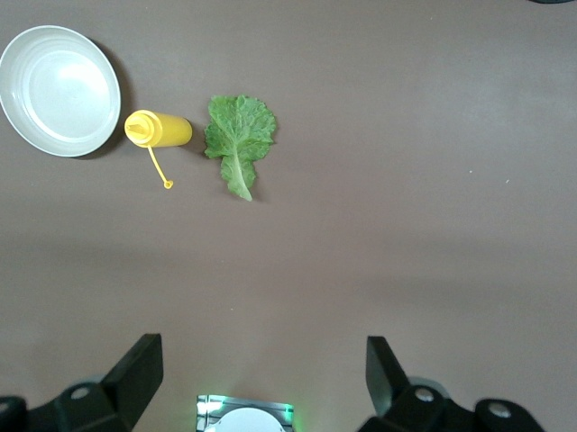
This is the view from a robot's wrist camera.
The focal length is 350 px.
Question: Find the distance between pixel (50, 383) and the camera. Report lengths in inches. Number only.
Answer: 28.1

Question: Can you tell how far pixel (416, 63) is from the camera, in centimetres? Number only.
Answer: 54.8

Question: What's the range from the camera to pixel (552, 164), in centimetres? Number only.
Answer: 57.5

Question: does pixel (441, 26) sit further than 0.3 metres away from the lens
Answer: yes

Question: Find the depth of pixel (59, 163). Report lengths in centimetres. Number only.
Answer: 60.8

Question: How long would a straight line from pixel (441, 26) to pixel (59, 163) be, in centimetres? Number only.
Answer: 67.5

